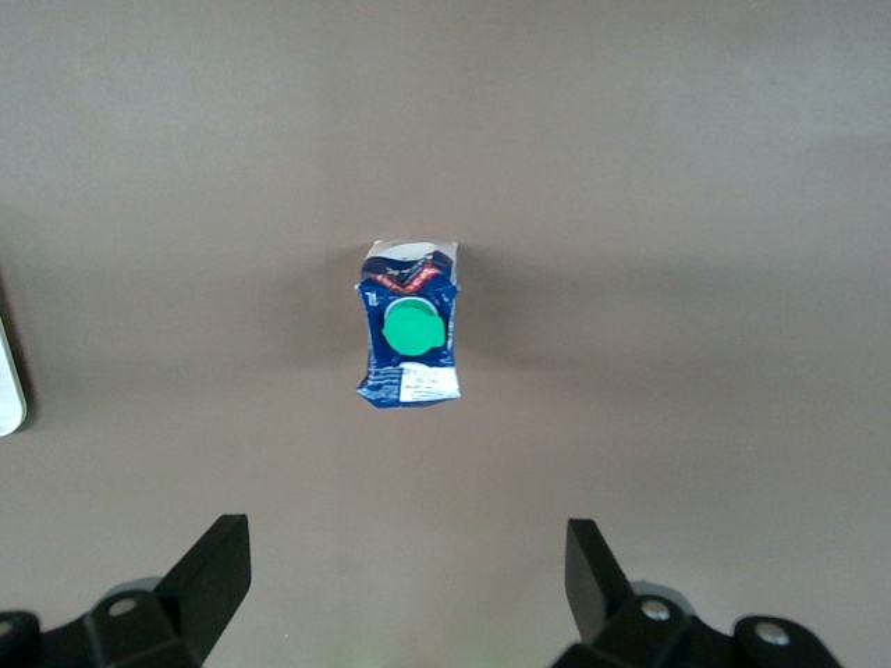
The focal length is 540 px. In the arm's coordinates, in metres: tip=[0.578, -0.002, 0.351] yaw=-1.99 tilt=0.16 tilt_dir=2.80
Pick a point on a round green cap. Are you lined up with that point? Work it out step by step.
Round green cap: pixel (412, 323)
Going straight down, the gripper lands at: (424, 363)
Gap right in the picture ≈ -0.006 m
Gap up in the picture ≈ 0.026 m
Picture right, in the arm's axes = (cos(yaw), sin(yaw)) = (cos(-1.99), sin(-1.99)) = (-0.407, -0.913)
Picture up, in the arm's axes = (-sin(yaw), cos(yaw)) = (0.913, -0.407)
Move = gap right * picture right + gap up * picture up = -0.006 * (-0.407, -0.913) + 0.026 * (0.913, -0.407) = (0.026, -0.005) m
New position = tip + move = (0.578, -0.002) + (0.026, -0.005) = (0.604, -0.007) m
Distance to move = sqrt(0.026^2 + (-0.005)^2) = 0.026 m
Lined up (within 0.02 m)? 0.026 >= 0.02, so no
